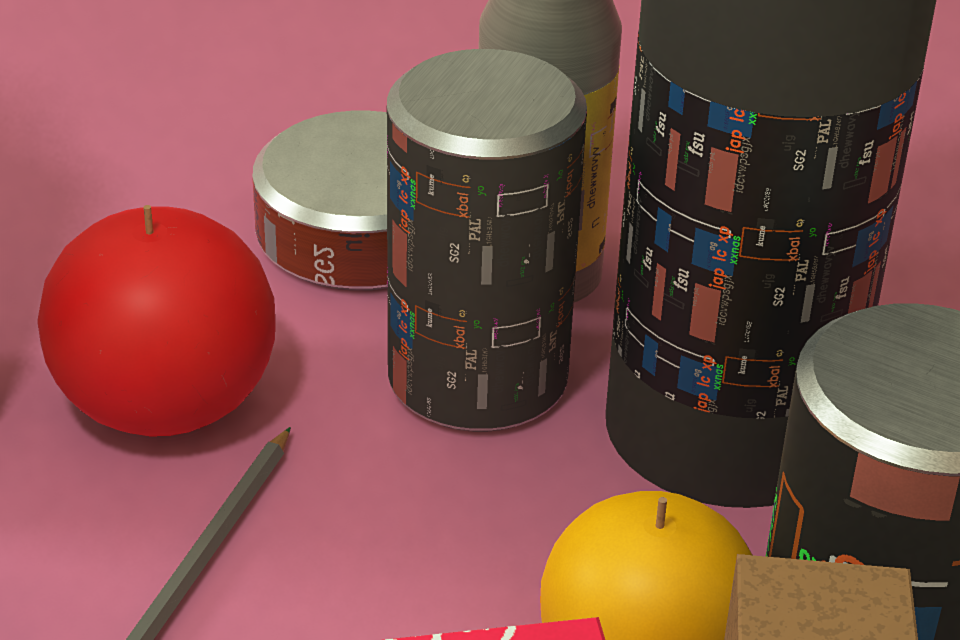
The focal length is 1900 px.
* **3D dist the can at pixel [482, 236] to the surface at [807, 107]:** 4.8 in
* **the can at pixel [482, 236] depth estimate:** 24.4 in
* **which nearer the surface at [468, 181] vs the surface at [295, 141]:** The surface at [468, 181]
